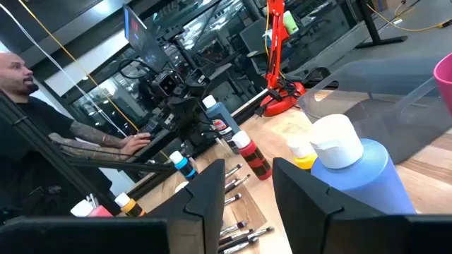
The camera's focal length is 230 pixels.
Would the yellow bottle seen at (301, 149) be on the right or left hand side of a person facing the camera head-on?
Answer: left
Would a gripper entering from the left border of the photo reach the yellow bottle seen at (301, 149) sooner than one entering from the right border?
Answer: no
